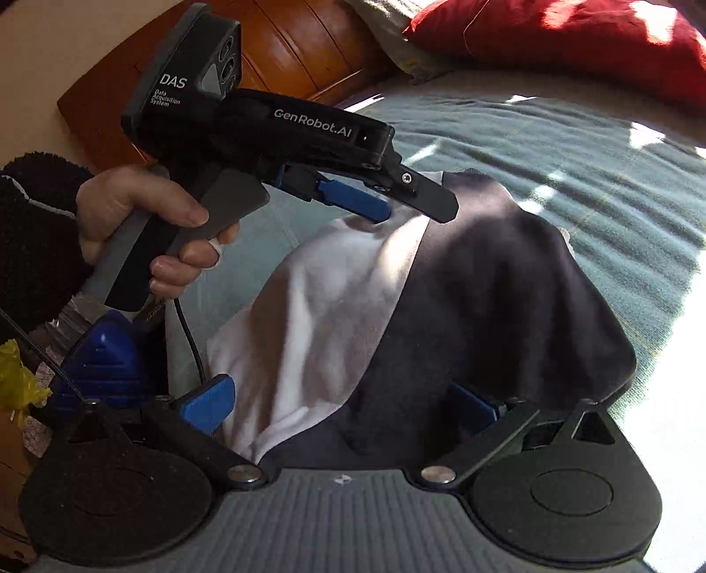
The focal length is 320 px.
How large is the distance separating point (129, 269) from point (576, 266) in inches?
10.53

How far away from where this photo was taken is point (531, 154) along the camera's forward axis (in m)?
0.297

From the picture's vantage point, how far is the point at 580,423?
0.238 ft

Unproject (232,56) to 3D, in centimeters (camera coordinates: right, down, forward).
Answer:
(-6.6, -14.6, 14.6)

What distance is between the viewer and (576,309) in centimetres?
14.9

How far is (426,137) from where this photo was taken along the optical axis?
1.378ft

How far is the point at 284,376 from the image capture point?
0.209 m

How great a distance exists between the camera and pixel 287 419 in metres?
0.190

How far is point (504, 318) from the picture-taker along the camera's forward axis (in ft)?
0.546

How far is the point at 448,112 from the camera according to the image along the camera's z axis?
0.458 metres

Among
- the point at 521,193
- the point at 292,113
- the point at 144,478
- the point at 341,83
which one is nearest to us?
the point at 144,478

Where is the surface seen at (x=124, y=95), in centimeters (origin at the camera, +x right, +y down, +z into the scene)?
(-58.5, -55.4, 59.7)

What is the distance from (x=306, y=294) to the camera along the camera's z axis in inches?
9.65

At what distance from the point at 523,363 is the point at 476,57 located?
74.8 cm

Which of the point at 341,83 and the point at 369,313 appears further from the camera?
the point at 341,83

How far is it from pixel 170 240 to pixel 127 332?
66.6 cm

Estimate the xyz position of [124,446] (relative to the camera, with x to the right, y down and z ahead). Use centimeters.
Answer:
(-5.0, 3.3, 5.8)

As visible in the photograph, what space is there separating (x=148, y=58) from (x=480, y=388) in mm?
1005

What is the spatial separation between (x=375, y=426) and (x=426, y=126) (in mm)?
460

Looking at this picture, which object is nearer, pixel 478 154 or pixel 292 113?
pixel 292 113

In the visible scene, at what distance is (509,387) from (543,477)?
0.348 ft

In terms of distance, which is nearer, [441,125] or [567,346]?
[567,346]

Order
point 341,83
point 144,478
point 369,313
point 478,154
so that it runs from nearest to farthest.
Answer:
point 144,478, point 369,313, point 478,154, point 341,83
